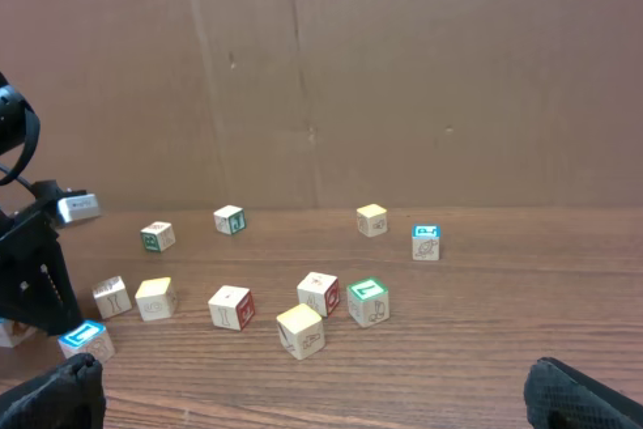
> To widen the gap between the blue-faced cube at pixel (425,232) and the wooden cube at pixel (299,321), which way in the picture should the blue-faced cube at pixel (425,232) be slid, right or left?
right
> To keep the blue-faced cube at pixel (425,232) from colliding with the wooden cube at pixel (299,321), which sideways direction in the image should it not be moved, right or left?
left
